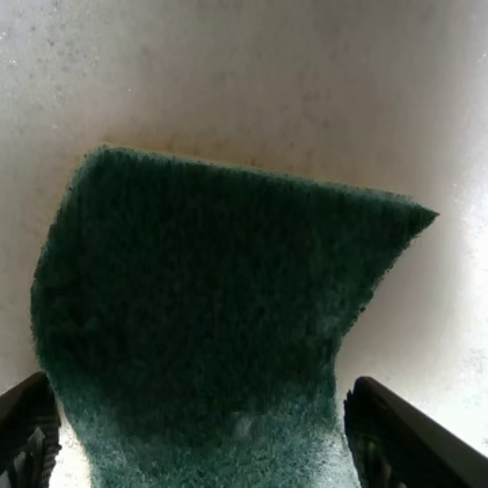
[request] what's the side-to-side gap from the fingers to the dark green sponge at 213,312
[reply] right by 0.3 centimetres
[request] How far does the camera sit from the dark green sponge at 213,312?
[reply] 8.3 centimetres
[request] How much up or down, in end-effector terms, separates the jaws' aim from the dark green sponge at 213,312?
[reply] up by 2.4 centimetres
